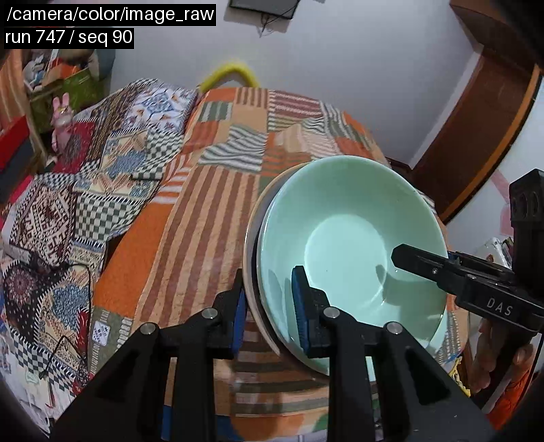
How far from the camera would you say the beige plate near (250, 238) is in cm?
10.6 cm.
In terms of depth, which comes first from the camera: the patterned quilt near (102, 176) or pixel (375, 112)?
The patterned quilt near (102, 176), by the look of it.
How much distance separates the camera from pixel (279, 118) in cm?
I'd say 64.6 cm.
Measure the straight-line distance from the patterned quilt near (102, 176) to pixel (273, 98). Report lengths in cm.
Around 61.6 cm.
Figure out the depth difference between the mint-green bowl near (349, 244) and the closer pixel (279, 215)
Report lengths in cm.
The gap is 3.8 cm.
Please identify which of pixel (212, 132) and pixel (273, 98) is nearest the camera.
Pixel (212, 132) sits closer.
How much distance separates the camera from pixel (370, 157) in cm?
It's roughly 59.4 cm from the lens.
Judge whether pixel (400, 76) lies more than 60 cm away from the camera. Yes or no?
yes
